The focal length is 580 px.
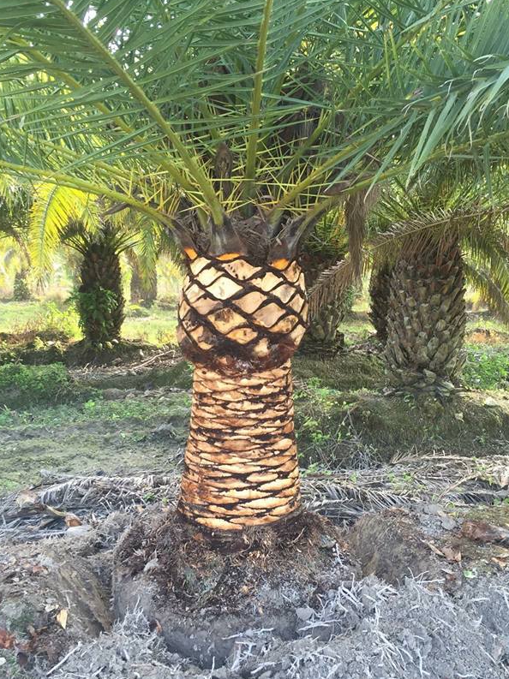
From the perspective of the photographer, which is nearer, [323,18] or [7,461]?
[323,18]

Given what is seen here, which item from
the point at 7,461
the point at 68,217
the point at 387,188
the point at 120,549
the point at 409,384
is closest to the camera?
the point at 120,549

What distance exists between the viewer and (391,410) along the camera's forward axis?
511 centimetres

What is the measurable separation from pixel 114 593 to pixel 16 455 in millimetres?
2479

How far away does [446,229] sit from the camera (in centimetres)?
508

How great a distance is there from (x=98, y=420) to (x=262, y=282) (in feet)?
12.4

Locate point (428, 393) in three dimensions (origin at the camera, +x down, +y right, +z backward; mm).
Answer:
(517, 1659, -5537)

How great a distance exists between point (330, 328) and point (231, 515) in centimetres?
585

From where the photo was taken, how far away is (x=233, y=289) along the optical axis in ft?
7.20

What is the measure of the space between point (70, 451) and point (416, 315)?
3474 millimetres

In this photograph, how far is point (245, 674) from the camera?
1.94m

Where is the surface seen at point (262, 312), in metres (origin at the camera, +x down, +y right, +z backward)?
(-0.10, 0.03, -2.21)

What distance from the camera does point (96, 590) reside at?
7.97 feet

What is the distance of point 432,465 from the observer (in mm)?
4024

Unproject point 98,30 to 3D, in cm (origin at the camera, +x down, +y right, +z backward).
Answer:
(-78, -39, -148)

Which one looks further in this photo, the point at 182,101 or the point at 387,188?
the point at 387,188

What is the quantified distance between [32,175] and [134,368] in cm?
604

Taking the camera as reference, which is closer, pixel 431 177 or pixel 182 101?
pixel 182 101

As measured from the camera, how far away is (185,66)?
1527 millimetres

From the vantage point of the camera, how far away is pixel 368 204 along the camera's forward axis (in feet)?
10.8

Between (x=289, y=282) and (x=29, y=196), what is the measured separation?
20.8 feet

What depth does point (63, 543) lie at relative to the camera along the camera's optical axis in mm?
2686

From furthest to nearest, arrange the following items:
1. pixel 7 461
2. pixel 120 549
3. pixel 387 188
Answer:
pixel 7 461, pixel 387 188, pixel 120 549
